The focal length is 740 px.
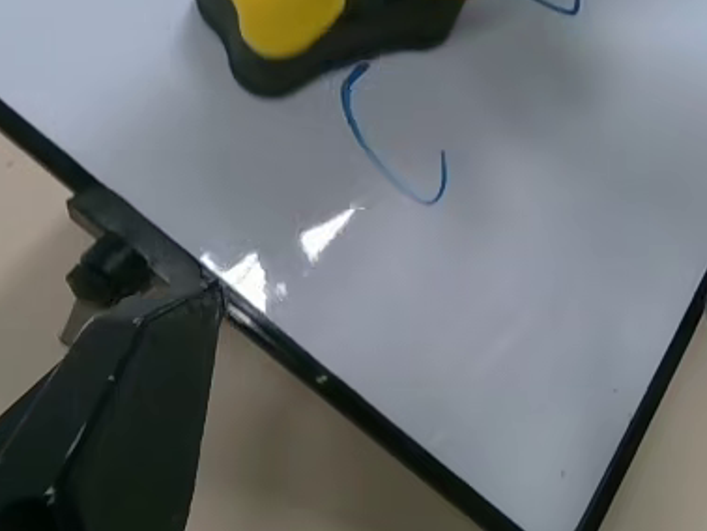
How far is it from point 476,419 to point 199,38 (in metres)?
0.12

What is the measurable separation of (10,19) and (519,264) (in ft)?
0.45

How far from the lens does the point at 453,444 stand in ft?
0.56

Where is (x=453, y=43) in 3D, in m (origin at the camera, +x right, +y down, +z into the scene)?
(0.029, -0.064, 0.210)

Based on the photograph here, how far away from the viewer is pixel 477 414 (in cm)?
17.3

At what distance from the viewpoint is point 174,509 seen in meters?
0.08

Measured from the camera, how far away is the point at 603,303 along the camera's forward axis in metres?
0.19

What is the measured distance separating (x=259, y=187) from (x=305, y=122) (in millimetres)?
23

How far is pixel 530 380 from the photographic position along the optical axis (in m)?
0.18

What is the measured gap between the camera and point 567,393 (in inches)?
7.06

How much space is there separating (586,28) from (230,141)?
0.12 meters

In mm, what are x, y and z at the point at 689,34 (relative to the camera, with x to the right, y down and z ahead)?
(112, -77, 235)

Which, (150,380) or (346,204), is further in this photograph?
(346,204)

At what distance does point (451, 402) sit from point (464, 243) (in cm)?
4.1

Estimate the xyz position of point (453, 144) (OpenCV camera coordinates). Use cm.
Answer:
(2.7, -3.3, 19.8)

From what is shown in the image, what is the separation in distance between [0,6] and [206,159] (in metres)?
0.06

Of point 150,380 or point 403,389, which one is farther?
point 403,389

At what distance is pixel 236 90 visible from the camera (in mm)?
187

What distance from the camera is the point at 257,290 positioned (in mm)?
172

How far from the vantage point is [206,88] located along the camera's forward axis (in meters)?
0.18
